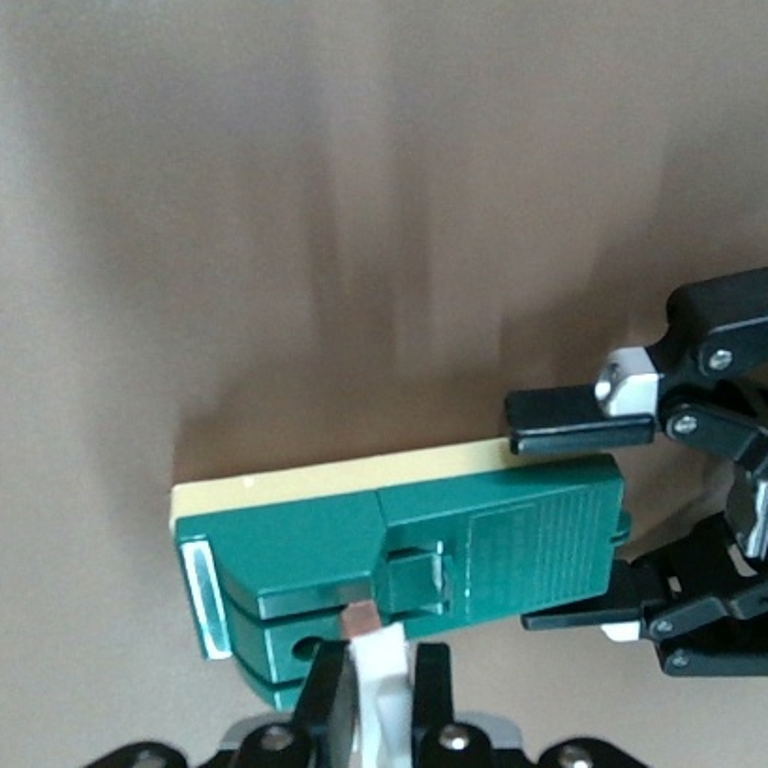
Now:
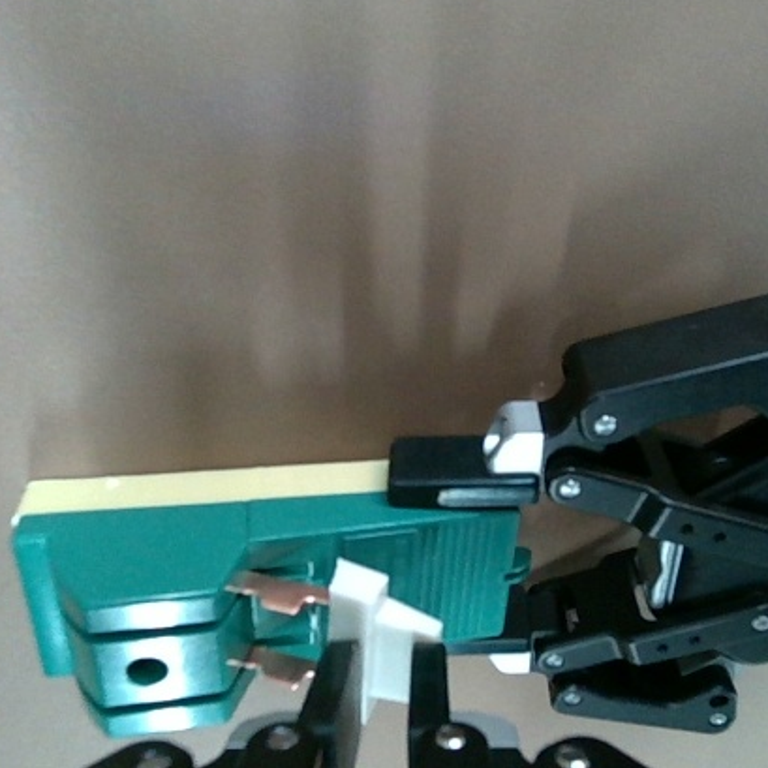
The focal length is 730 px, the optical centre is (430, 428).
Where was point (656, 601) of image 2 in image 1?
[752, 553]
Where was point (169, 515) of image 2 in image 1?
[309, 506]
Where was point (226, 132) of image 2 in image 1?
[345, 149]
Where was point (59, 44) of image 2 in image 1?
[199, 83]
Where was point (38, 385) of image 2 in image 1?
[181, 397]
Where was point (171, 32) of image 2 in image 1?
[296, 63]
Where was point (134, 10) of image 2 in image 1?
[264, 46]
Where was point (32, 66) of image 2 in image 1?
[176, 105]
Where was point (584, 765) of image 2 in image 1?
on the gripper
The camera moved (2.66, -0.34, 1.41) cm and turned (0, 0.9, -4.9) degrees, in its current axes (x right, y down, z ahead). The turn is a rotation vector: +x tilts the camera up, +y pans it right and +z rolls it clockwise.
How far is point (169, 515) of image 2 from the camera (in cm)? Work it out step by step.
Same point in image 1: (309, 506)
Lens distortion: small
With the camera's turn undone = (309, 506) rotated by (0, -0.9, 4.9) degrees = (291, 495)
Disparity in x = 291 - 169 = 122 px
Pixels from centre = 291 - 430 = -139 px
Depth = (focal length × move right - pixels from centre × move ahead) / disparity = (730 × 2.66 - (-139) × 1.41) / 122 = (1941.8 - (-195.99)) / 122 = 2137.79 / 122 = 17.5 cm
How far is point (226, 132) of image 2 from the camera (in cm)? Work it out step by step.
Same point in image 1: (345, 149)
Lens distortion: small
With the camera's turn undone = (345, 149) rotated by (0, -0.9, 4.9) degrees = (358, 142)
Disparity in x = 358 - 226 = 132 px
Pixels from centre = 358 - 430 = -72 px
Depth = (focal length × move right - pixels from centre × move ahead) / disparity = (730 × 2.66 - (-72) × 1.41) / 132 = (1941.8 - (-101.52)) / 132 = 2043.32 / 132 = 15.5 cm
